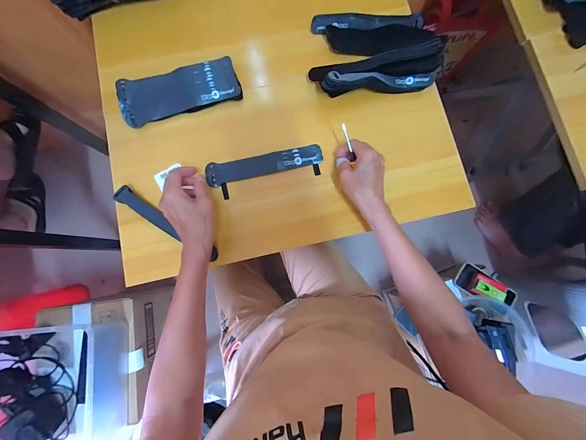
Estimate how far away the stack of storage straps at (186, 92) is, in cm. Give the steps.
Endpoints: (118, 106), (238, 80)
True size ≈ 21.5 cm
Size in pixels = √((238 − 118)² + (106 − 80)²) = 123 px
Focal length ≈ 250 px
Distance = focal length × true size / size in pixels = 250 × 21.5 / 123 = 43.7 cm
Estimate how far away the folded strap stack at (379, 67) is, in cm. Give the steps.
Endpoints: (308, 78), (446, 42)
True size ≈ 24.3 cm
Size in pixels = √((446 − 308)² + (78 − 42)²) = 143 px
Distance = focal length × true size / size in pixels = 250 × 24.3 / 143 = 42.5 cm
